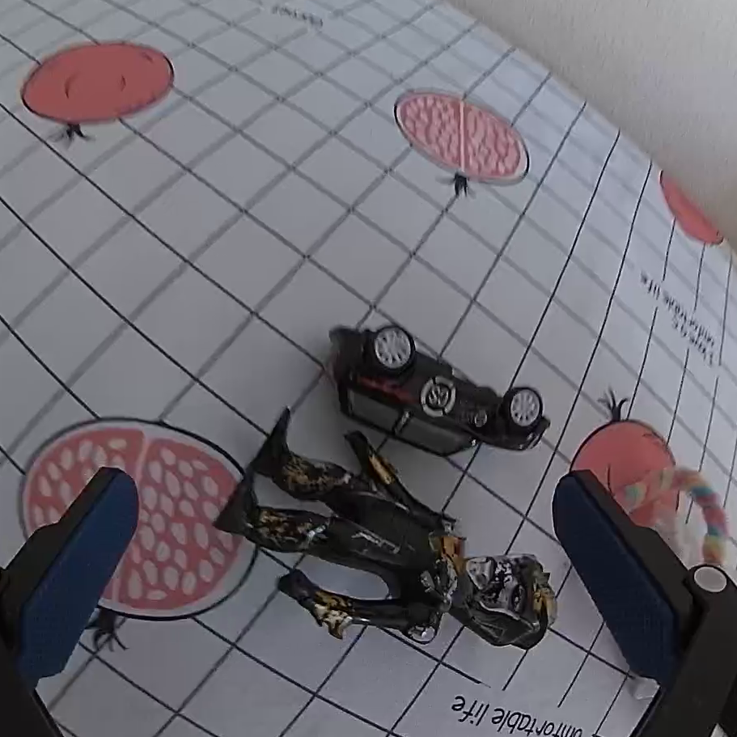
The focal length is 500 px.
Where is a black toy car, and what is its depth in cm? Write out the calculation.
Location: (391, 387)
Edge pixels: (409, 443), (446, 363)
Apparent size = √((446 − 409)² + (443 − 363)²) = 88 px
Actual size ≈ 2.5 cm
Depth = focal length × actual size / apparent size = 500 × 2.5 / 88 = 14.2 cm
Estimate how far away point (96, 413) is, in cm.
13.6
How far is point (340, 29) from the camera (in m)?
0.236
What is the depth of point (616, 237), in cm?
23.0
